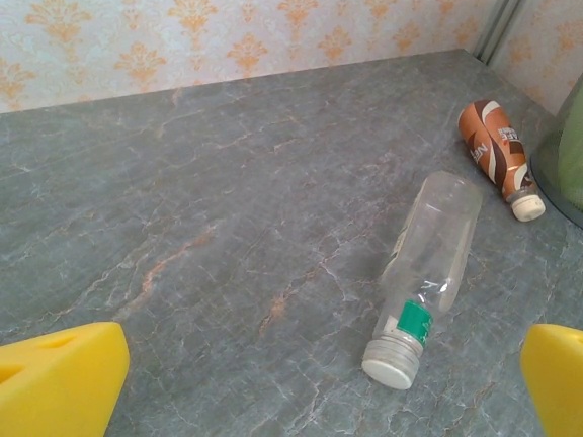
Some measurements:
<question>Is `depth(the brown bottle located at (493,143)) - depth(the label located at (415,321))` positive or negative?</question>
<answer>positive</answer>
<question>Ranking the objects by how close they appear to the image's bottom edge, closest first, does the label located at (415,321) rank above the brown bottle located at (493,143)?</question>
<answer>yes</answer>
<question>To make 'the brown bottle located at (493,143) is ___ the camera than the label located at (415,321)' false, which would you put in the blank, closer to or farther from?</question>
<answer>closer to</answer>
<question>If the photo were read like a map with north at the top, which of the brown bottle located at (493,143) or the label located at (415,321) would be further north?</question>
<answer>the brown bottle</answer>
